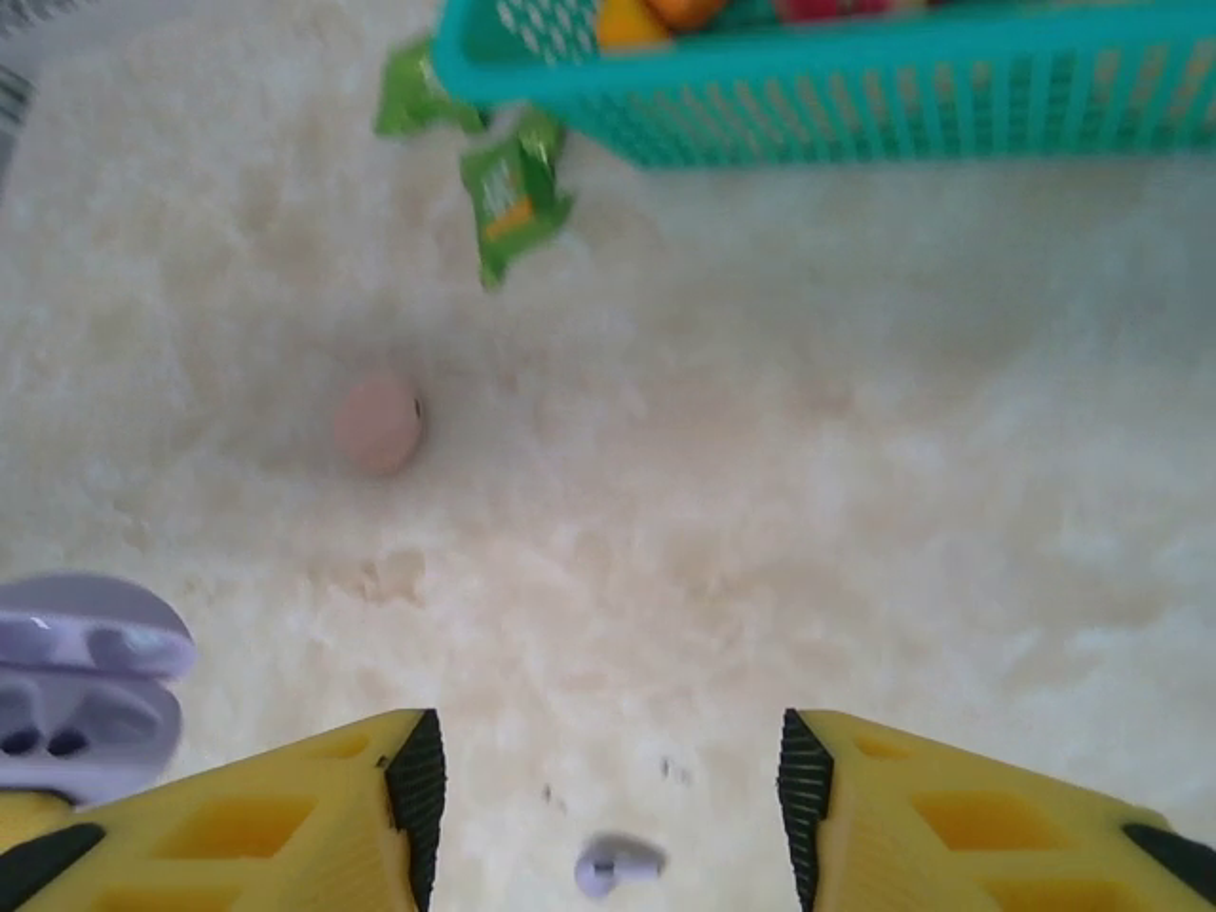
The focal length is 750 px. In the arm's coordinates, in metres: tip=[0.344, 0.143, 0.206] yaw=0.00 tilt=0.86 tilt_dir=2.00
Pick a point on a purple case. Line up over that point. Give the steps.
Purple case: at (86, 622)
Spot straight below the gripper: (854, 718)
Gap right in the picture ≈ -0.127 m
Gap up in the picture ≈ 0.022 m
Picture right, in the arm's axes = (cos(yaw), sin(yaw)) = (cos(0.00), sin(0.00)) = (1.000, 0.000)
Picture up, in the arm's axes = (-sin(yaw), cos(yaw)) = (0.000, 1.000)
Move = gap right × picture right + gap up × picture up = -0.127 × (1.000, 0.000) + 0.022 × (0.000, 1.000) = (-0.127, 0.022) m
Target = tip + move = (0.344, 0.143) + (-0.127, 0.022) = (0.217, 0.165) m
Length of the move = √((-0.127)² + 0.022²) = 0.129 m
Already lined up (within 0.02 m)? 0.129 ≥ 0.02, so no
